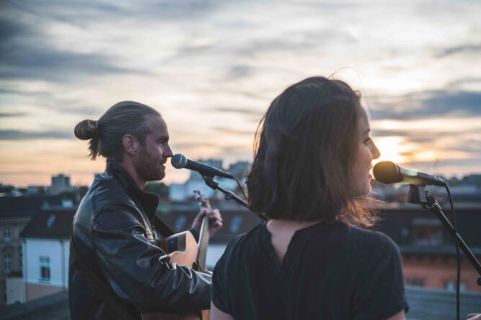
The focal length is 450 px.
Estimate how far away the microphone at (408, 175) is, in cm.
167.5
